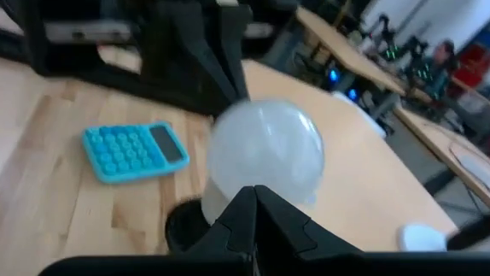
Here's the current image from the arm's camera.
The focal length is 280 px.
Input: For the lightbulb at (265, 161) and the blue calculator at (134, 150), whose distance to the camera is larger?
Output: the blue calculator
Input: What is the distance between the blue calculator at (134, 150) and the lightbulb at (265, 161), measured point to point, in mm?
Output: about 365 mm
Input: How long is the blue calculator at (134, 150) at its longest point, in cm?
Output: about 16.0 cm
